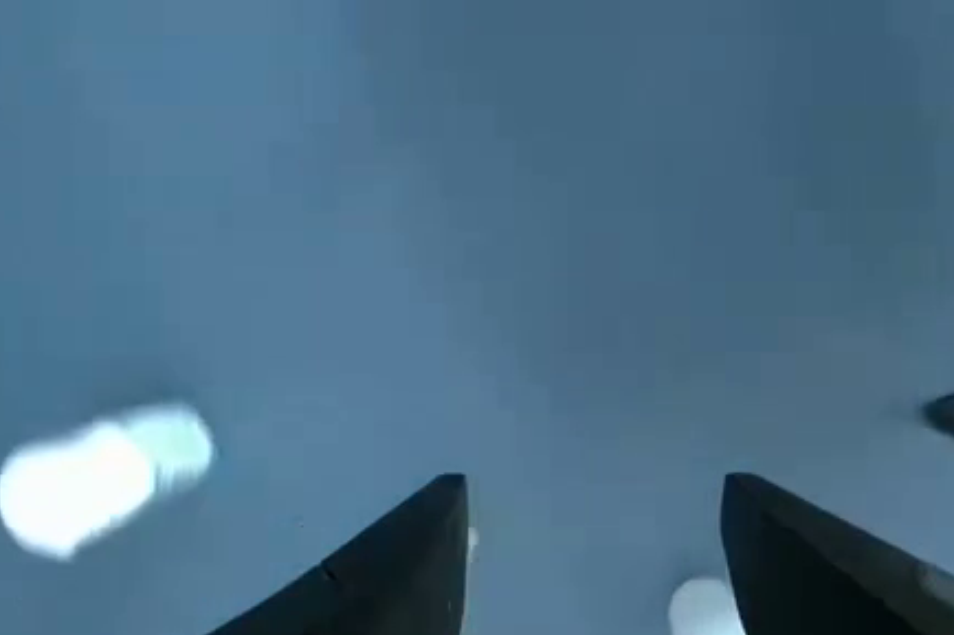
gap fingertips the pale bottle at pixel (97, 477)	9.9 in.
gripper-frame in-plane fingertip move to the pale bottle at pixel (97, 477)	7.3 in left, 2.9 in down.
